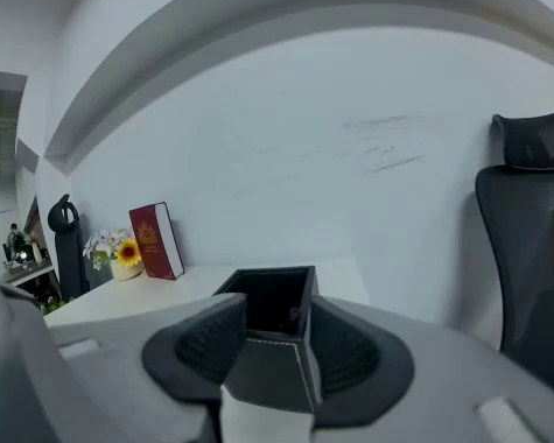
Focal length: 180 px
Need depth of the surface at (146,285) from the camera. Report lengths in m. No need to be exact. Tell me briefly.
Depth: 0.44 m.
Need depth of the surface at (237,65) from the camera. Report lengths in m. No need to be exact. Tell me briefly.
Depth: 0.35 m.
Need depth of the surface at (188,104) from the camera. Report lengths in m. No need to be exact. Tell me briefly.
Depth: 0.41 m.
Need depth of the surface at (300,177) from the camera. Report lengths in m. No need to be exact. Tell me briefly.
Depth: 0.40 m.
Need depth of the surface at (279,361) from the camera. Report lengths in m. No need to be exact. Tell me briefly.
Depth: 0.10 m.
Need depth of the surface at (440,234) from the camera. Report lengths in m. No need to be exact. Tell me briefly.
Depth: 0.35 m.
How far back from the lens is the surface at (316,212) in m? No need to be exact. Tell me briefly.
Its depth is about 0.41 m.
